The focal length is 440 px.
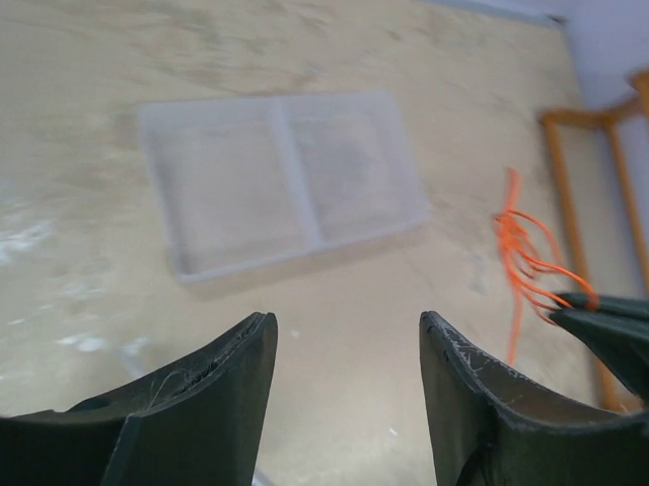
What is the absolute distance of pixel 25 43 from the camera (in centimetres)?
46.1

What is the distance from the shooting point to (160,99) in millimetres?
495

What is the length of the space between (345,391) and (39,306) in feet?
1.018

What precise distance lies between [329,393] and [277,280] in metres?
0.138

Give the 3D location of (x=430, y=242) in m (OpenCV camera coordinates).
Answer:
(0.145, -0.001, 0.581)

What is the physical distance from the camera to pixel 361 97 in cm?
59.1

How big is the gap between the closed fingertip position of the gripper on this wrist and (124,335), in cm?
35.0

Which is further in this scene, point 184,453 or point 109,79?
point 109,79

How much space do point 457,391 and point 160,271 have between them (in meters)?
0.418

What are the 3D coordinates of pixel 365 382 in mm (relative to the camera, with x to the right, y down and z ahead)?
(49, 163, 505)

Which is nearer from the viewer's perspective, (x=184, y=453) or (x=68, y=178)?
(x=184, y=453)

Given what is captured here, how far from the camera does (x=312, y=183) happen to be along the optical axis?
0.536m

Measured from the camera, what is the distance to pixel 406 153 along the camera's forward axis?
23.61 inches

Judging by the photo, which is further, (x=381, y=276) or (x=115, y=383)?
(x=381, y=276)

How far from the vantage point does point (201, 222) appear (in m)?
0.480

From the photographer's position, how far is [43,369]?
404mm

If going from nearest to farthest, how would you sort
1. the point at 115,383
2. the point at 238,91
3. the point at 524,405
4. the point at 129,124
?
the point at 524,405, the point at 115,383, the point at 129,124, the point at 238,91

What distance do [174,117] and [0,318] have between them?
0.250 meters

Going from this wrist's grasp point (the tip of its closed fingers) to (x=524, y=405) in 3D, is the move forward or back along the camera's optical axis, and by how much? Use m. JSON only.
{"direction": "back", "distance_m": 0.081}

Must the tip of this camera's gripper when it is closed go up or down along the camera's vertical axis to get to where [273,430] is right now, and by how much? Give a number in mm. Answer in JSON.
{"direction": "down", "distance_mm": 169}

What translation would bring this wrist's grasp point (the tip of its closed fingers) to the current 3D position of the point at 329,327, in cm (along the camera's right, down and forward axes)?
(-0.1, 7.1, 35.7)

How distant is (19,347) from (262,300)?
214 mm

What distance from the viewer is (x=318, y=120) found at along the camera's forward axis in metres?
0.557

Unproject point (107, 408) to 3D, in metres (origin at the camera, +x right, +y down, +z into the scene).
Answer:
(-0.034, 0.026, 0.071)

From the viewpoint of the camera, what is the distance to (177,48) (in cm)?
51.6

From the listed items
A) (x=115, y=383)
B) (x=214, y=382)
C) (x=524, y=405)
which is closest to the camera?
(x=524, y=405)
